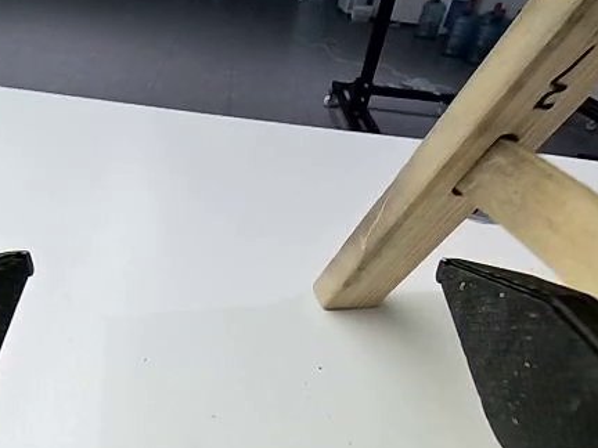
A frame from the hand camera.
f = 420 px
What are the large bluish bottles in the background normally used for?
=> They are normally used for holding drinking water, often for a water dispenser.
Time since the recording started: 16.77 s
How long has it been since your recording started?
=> It has been 16.77 seconds since the recording started.
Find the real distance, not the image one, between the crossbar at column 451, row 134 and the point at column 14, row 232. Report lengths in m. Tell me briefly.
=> It comes to 0.25 m.
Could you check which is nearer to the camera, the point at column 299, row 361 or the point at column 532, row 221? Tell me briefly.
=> I'd say the point at column 532, row 221.
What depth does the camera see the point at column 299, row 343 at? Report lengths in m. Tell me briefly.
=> I'd say 0.22 m.
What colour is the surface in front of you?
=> The surface is white.
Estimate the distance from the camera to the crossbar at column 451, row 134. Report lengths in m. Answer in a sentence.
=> The camera is 0.18 m from the crossbar at column 451, row 134.
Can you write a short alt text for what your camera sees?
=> A wooden frame piece stands on a white surface between two dark gripper fingers, with a dim room behind.
